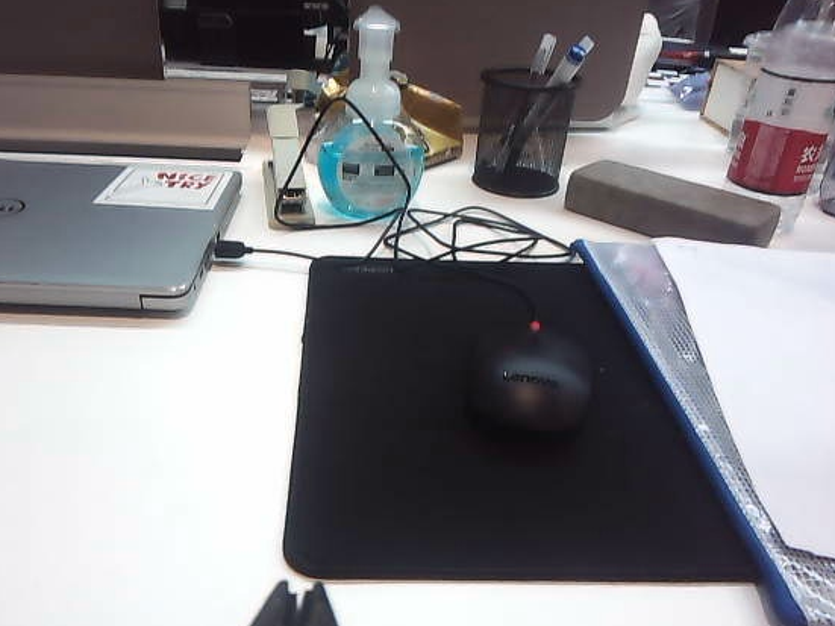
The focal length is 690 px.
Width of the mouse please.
To grasp the mouse, the gripper must open about 6.0 cm.
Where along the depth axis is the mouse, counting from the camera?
The scene depth at the mouse is 33.8 cm.
